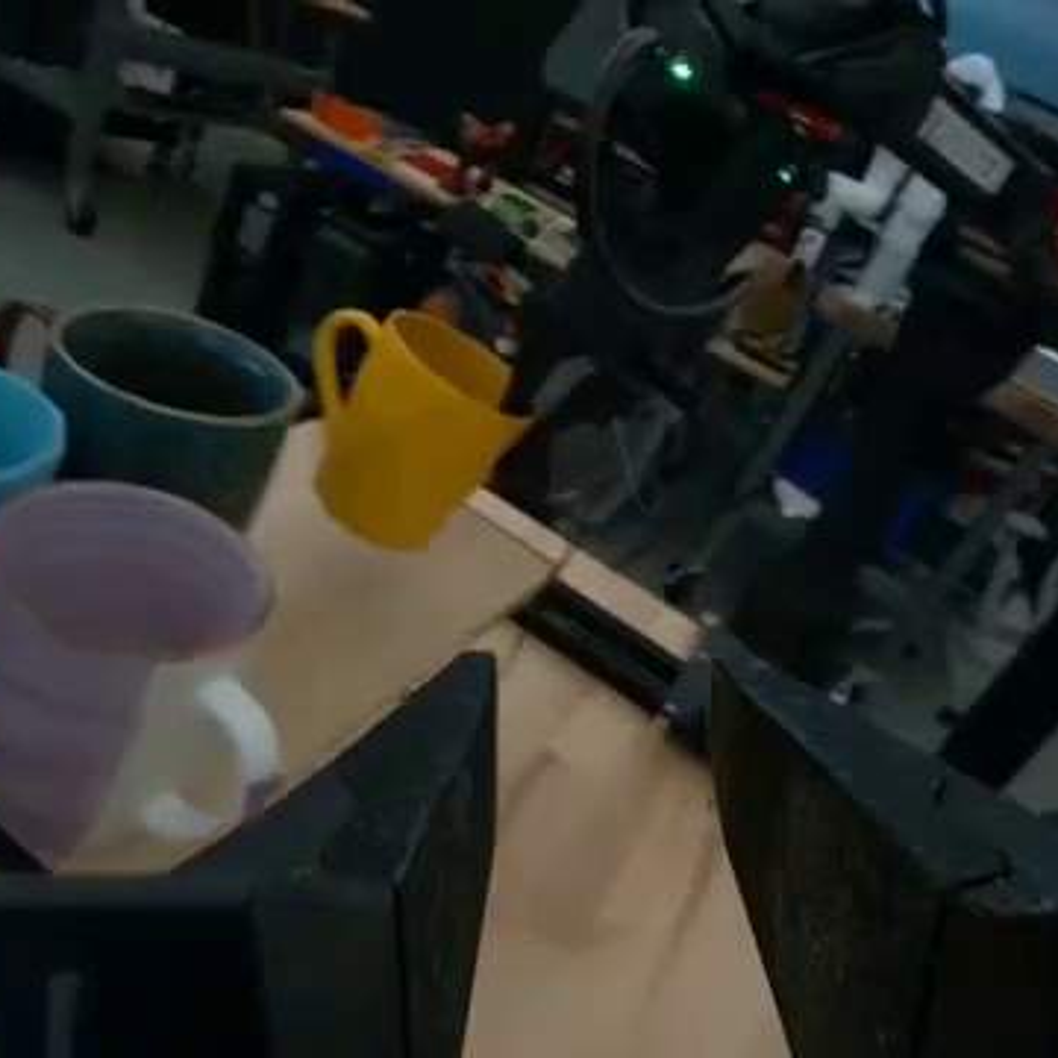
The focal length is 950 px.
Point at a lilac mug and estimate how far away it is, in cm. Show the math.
Position in the image: (121, 592)
Edges: (109, 484), (125, 836)
Span in the image = √((125 − 109)² + (836 − 484)²) = 352 px
Physical span ≈ 11.4 cm
Distance = focal length × physical span ÷ span in the image = 950 × 11.4 ÷ 352 = 30.8 cm
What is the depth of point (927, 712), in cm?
294.8
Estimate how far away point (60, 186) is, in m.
3.619
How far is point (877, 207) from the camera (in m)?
2.426
